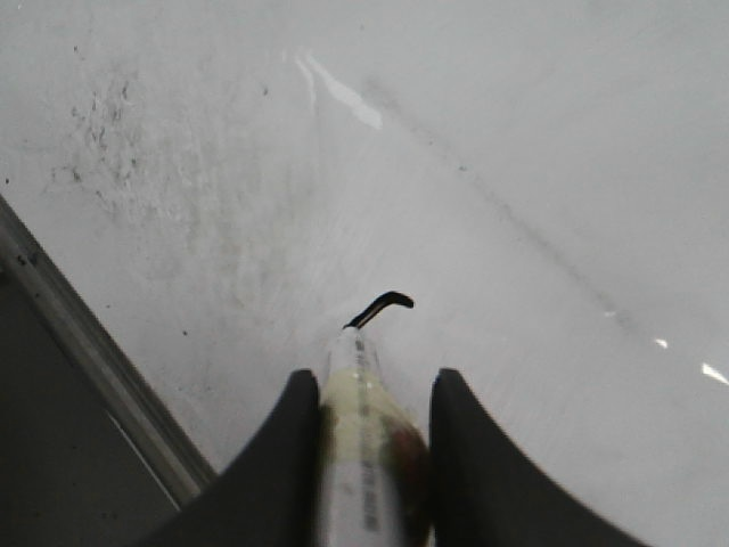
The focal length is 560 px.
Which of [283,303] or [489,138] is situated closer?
[489,138]

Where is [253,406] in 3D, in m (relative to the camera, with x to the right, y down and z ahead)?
(-0.042, 0.053, 0.203)

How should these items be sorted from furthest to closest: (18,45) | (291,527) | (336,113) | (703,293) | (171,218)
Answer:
(18,45), (171,218), (336,113), (703,293), (291,527)

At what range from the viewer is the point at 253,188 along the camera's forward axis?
0.20m

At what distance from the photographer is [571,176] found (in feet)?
0.52

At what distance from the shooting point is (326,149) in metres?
0.19

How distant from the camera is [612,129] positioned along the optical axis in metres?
0.15

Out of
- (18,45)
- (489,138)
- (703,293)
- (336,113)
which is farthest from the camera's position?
(18,45)

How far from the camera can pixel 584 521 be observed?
0.07 metres

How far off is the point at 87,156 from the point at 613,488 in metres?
0.23

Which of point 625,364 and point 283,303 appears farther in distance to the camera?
point 283,303

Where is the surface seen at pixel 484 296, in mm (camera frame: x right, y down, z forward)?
(35, 11, 168)

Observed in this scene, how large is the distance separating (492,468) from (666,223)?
9.8 cm

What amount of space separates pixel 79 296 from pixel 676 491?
9.10 inches

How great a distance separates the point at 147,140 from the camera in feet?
0.75

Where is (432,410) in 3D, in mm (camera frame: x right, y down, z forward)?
(13, 30, 111)

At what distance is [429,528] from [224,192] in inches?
5.84

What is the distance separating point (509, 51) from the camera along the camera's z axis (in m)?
0.17

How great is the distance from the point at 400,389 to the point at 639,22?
12.5cm

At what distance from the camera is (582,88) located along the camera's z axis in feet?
0.51

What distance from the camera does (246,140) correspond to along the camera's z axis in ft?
0.68

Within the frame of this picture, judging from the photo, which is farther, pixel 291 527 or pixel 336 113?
pixel 336 113

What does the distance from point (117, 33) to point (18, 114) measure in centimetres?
7.0
